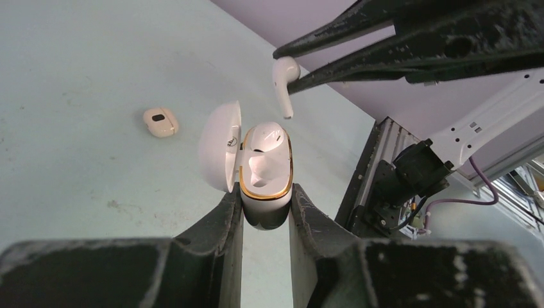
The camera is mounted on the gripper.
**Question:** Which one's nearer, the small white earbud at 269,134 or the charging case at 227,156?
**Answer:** The charging case

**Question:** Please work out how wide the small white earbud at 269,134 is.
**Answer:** About 0.6 inches

